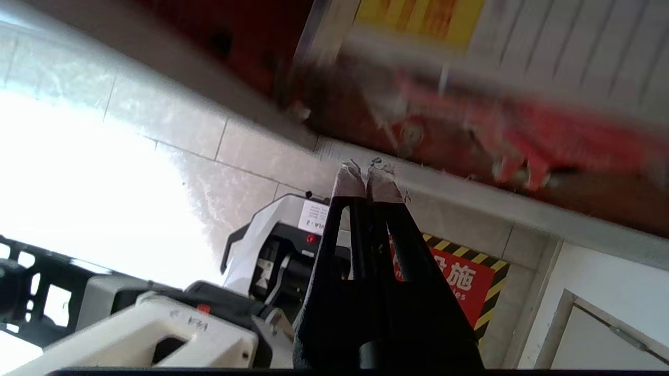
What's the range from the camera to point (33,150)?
175.2cm
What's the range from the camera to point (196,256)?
153.9cm
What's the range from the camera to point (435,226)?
127.2cm
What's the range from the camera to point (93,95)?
164.9cm
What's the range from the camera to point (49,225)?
174.9cm
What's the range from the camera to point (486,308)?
126.9cm
